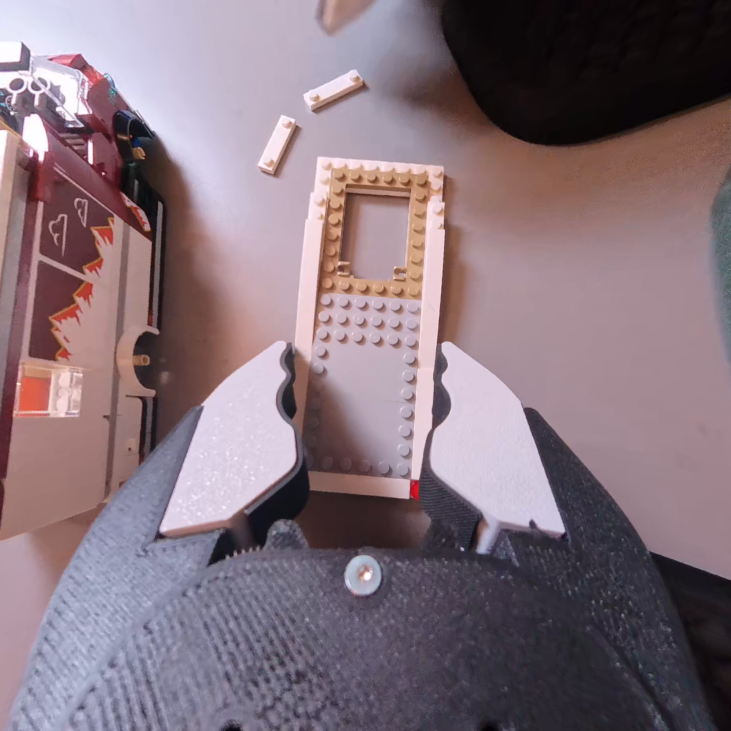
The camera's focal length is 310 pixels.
1. What depth would a depth sensor at the camera report for the long brick-built panel located at <367, 375>? Reply in plain English.
Depth: 14.1 centimeters.
2. Please tell me the depth of the grey table located at <554, 316> as seen from the camera. Reply in plain English.
It's about 14.9 centimeters away.
3. Please determine whether the spot at <538, 156> is closer to the camera than the spot at <3, 453>. (Y/N)
N
4. How far is the spot at <81, 205> from where the picture was taken? Reply in plain English.
It's 10.9 centimeters away.
5. Could you check if the spot at <632, 249> is closer to the camera than 12 centimeters? (Y/N)
N
6. Distance from camera to the spot at <449, 104>: does it exceed 32 centimeters? (Y/N)
N
7. Let me know the depth of the spot at <680, 110>. Reply in plain English.
16.3 centimeters, roughly.
8. How much is the distance from the long brick-built panel located at <367, 375> to the grey table located at <554, 316>? Reply in plain English.
The distance is about 9.5 centimeters.
